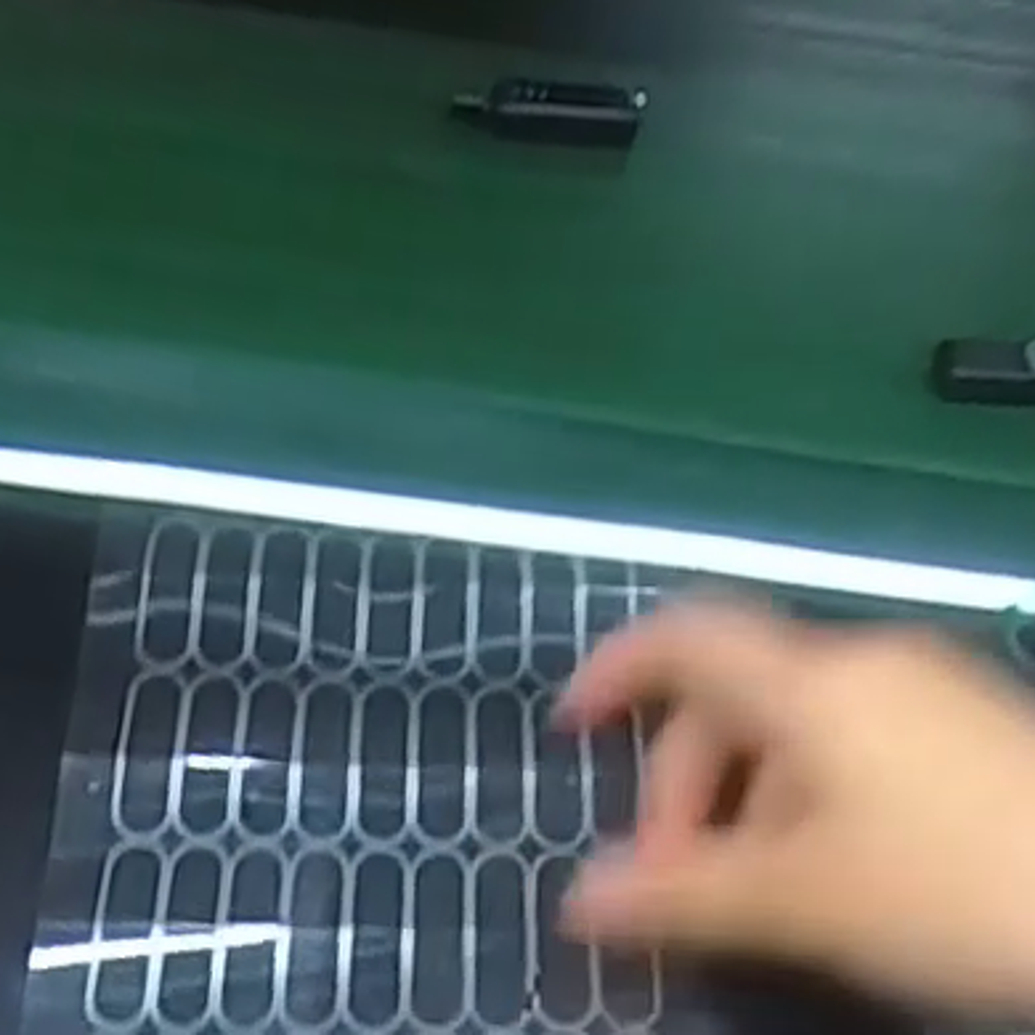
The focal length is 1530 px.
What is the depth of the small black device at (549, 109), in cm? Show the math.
Edges: (450, 103), (641, 119)
Physical size: about 5.9 cm
Apparent size = sqrt((641 - 450)^2 + (119 - 103)^2) = 192 px
Depth = focal length * physical size / apparent size = 1530 * 5.9 / 192 = 47.0 cm
